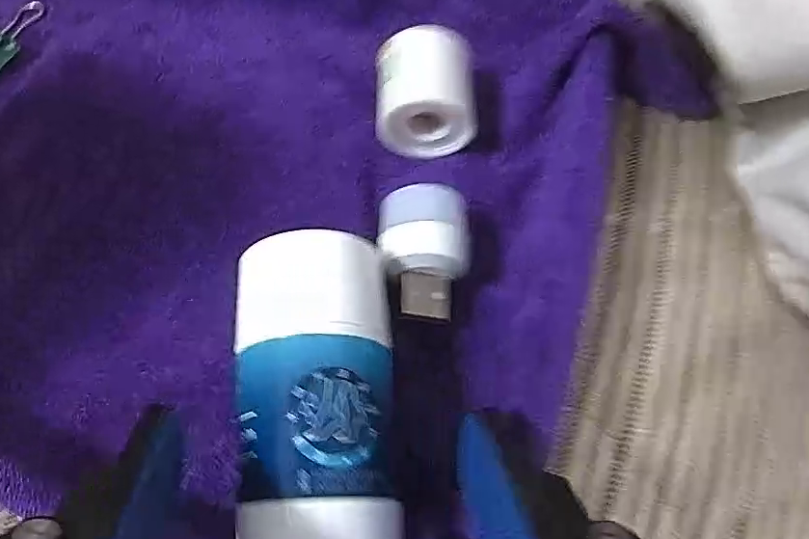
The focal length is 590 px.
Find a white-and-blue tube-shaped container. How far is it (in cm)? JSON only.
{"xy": [318, 504], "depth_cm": 10.8}
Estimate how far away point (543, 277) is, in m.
0.138
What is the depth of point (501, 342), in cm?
14.7
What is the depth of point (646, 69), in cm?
17.8
